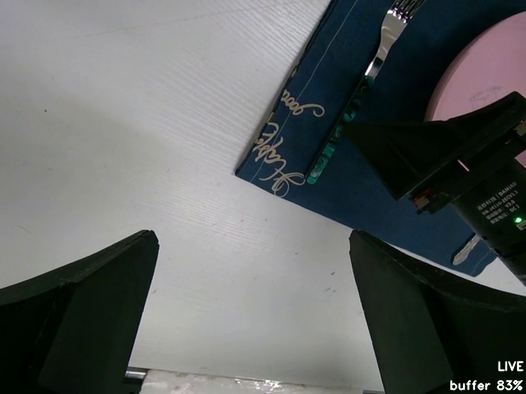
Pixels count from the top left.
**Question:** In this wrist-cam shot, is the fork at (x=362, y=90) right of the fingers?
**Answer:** yes

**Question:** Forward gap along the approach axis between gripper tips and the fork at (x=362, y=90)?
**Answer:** around 7.5 inches

